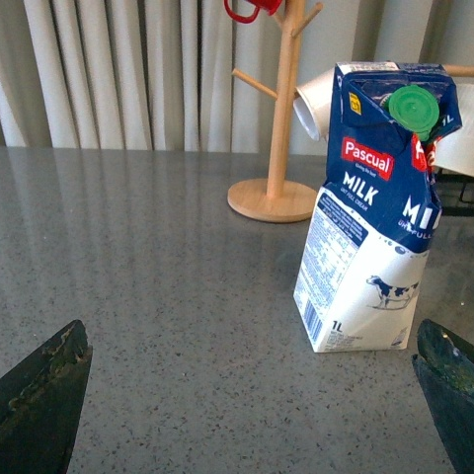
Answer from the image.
Measured end to end, the milk at (373, 207) is approximately 19.9 centimeters.
The camera is separated from the milk at (373, 207) by 25.4 centimeters.
